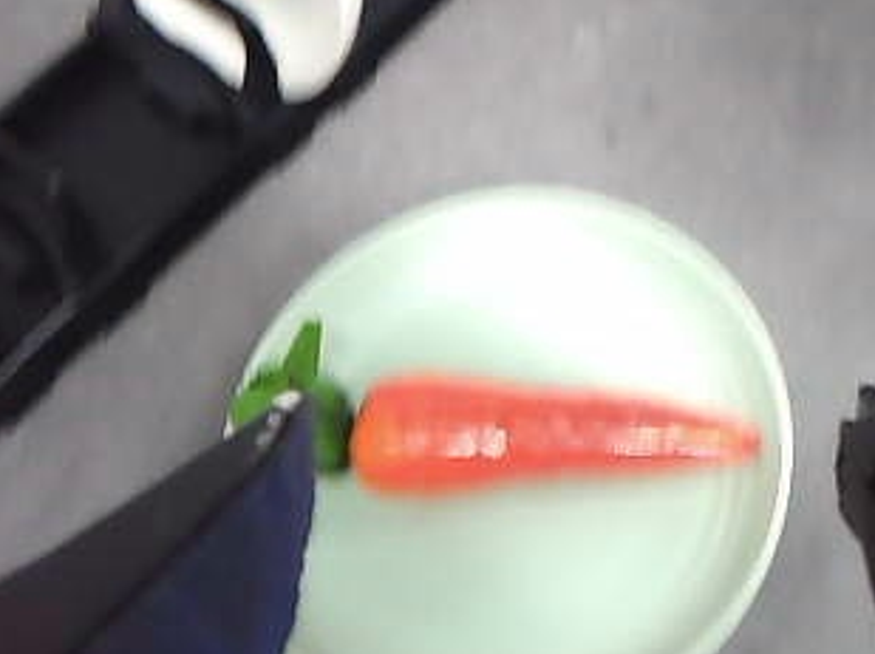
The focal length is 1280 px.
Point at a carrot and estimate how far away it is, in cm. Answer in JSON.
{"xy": [431, 434], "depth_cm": 44.6}
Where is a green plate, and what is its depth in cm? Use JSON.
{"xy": [508, 624], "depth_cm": 44.1}
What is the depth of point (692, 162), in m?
0.534
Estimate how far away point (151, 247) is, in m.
0.522
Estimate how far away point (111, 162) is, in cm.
56.0
